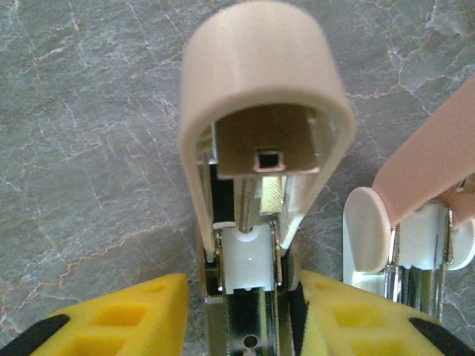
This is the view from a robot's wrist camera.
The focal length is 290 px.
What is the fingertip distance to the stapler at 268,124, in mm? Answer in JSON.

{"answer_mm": 66}

